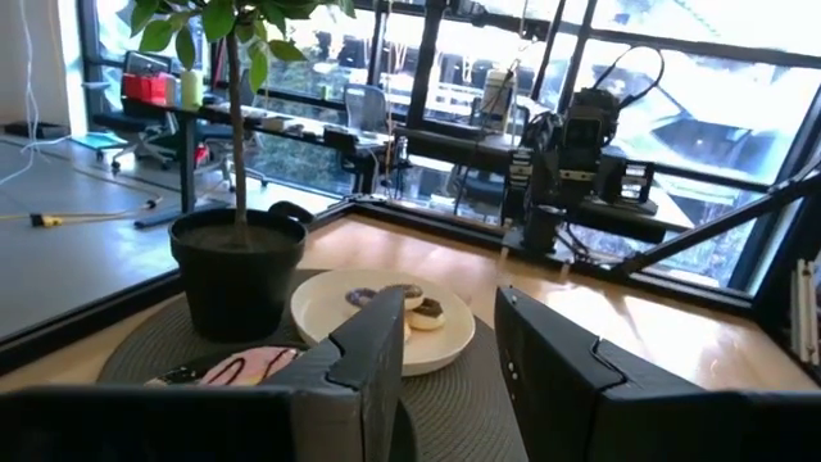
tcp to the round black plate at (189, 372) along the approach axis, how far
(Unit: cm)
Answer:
Still 14.4 cm.
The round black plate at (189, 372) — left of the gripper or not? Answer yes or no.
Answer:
Yes
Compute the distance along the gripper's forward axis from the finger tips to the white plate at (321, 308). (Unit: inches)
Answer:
12.0 in.
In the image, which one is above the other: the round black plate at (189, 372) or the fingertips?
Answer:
In the image, the fingertips are above the round black plate at (189, 372).
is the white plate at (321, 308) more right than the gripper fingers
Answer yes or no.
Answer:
No
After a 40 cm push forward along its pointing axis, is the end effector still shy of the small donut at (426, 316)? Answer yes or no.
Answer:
No
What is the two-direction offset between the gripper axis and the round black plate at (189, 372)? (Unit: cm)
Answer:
Move 17.0 cm left and 13.6 cm down.
